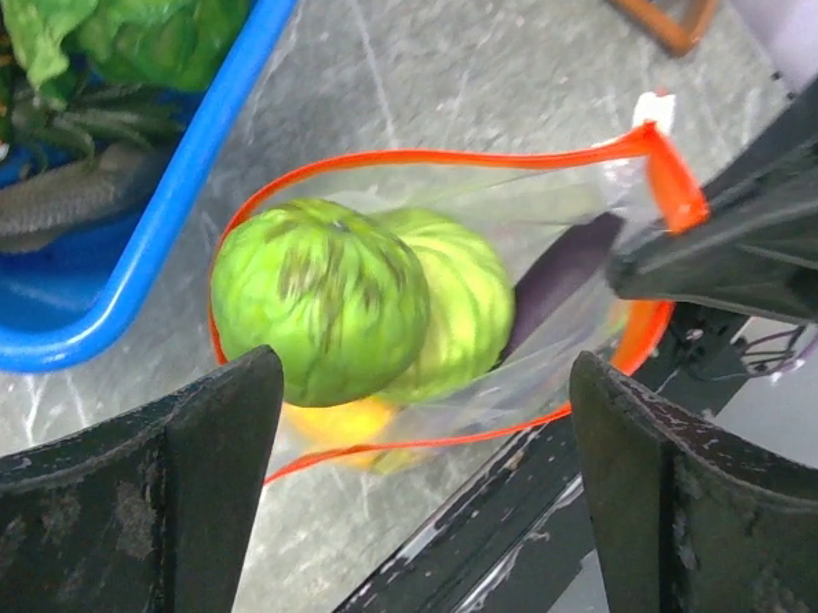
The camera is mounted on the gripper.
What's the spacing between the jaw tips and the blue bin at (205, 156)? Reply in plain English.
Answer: Distance from the fingertips to the blue bin at (205, 156): 21.3 cm.
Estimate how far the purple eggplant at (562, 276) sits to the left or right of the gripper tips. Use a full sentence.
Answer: The lateral move that lines the hand up with the purple eggplant at (562, 276) is 4.7 cm to the right.
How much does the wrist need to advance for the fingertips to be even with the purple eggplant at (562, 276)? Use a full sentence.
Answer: To be level with the purple eggplant at (562, 276), the gripper must still advance 5.9 cm.
